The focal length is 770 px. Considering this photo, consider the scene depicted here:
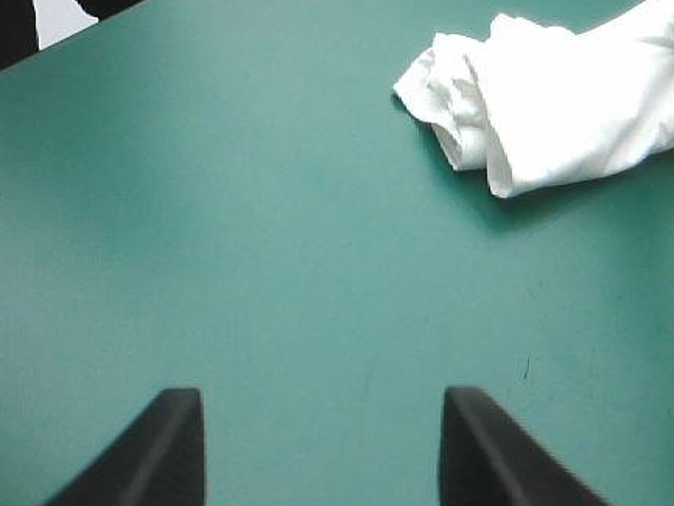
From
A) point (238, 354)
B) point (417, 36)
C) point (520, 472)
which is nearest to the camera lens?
point (520, 472)

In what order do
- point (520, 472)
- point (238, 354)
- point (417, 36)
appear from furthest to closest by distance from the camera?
point (417, 36), point (238, 354), point (520, 472)

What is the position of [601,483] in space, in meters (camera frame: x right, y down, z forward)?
(0.167, 0.146, 0.497)

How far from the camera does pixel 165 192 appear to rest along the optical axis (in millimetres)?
621

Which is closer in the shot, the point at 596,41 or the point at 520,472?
the point at 520,472

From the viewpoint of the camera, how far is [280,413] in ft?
1.681

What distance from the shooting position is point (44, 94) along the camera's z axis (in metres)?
0.682

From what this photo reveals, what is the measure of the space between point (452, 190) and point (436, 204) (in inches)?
0.82

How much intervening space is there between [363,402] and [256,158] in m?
0.237

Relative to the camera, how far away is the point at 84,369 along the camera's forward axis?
52.5cm

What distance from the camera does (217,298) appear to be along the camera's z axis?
0.563 meters

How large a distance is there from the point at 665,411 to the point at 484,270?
0.155 meters

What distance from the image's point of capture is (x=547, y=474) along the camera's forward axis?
3.57 inches

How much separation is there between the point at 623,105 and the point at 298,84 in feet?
0.911

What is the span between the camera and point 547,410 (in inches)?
20.61

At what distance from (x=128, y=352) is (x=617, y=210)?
0.396 metres

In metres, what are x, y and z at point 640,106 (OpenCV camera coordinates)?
(0.241, -0.117, 0.620)

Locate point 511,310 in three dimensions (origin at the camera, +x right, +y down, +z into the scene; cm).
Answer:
(12.8, 4.2, 56.8)

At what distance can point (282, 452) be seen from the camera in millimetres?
498

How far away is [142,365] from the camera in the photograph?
52.9cm

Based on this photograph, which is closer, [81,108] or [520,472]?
[520,472]

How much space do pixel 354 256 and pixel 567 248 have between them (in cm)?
16.6
